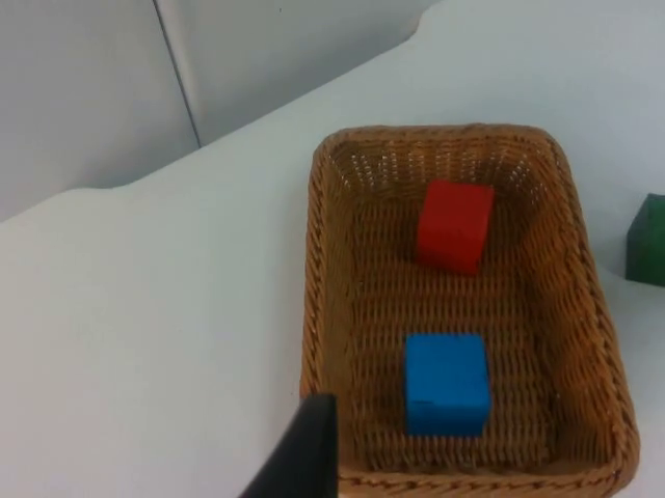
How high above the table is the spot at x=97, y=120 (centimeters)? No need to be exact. 6 cm
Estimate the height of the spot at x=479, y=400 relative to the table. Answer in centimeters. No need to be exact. 6 cm
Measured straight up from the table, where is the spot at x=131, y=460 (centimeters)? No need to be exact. 0 cm
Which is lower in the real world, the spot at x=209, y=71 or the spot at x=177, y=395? The spot at x=177, y=395
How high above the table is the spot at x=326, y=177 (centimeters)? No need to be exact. 7 cm
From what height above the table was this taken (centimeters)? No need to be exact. 43 cm
